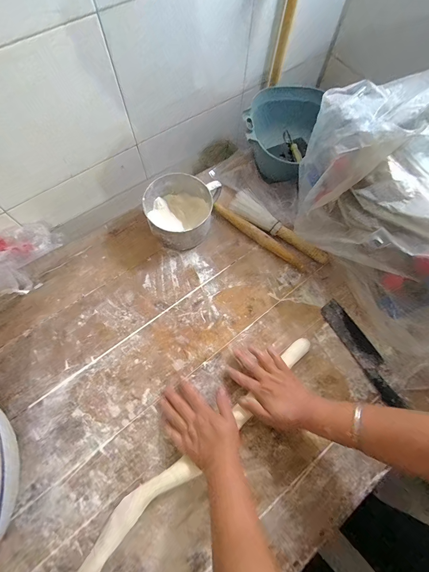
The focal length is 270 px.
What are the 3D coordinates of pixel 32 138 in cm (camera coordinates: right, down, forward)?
(-36.3, -29.5, 53.5)

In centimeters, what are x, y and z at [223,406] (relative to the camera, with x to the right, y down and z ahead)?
(1.6, 20.8, 46.4)

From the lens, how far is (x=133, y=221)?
634 mm

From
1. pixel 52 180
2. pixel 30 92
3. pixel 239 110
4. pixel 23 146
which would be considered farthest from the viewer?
pixel 239 110

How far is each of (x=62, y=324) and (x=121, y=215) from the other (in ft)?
0.910

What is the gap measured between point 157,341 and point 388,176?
498 millimetres

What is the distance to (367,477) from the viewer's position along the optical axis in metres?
0.465

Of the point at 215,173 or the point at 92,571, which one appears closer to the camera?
the point at 92,571

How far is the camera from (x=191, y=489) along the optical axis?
0.464m

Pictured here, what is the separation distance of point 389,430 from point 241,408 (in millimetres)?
221

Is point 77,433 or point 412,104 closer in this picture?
point 412,104

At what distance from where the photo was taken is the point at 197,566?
41.9 centimetres

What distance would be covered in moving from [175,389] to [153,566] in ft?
0.846

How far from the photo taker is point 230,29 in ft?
1.890

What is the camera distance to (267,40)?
0.645 metres

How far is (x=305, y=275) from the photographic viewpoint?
0.601 metres

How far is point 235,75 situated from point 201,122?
0.131 meters

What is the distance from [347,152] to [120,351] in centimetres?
53.3

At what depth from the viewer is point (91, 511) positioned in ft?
1.445

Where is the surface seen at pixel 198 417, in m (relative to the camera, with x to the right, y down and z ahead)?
(-0.027, 0.223, 0.455)

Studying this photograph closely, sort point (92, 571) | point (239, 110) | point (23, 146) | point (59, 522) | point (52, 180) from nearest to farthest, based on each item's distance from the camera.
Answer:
point (92, 571)
point (59, 522)
point (23, 146)
point (52, 180)
point (239, 110)

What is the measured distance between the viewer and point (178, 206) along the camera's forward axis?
636mm

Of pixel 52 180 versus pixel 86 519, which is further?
pixel 52 180
